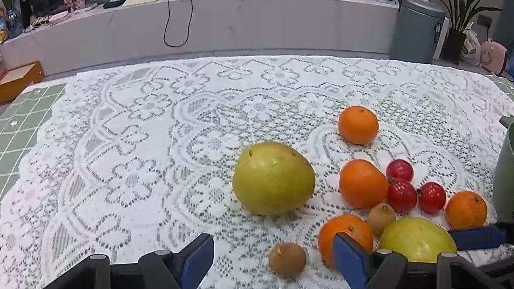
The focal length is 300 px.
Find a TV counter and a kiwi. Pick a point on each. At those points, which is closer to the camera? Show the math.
TV counter: at (212, 11), depth: about 129.3 cm
Kiwi: at (287, 259), depth: about 20.9 cm
Comparison: 20.9 < 129.3
Closer to the camera: kiwi
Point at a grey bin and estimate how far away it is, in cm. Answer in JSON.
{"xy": [418, 27], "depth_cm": 124.3}
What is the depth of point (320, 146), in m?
0.328
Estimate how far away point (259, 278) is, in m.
0.216
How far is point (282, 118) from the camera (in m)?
0.363
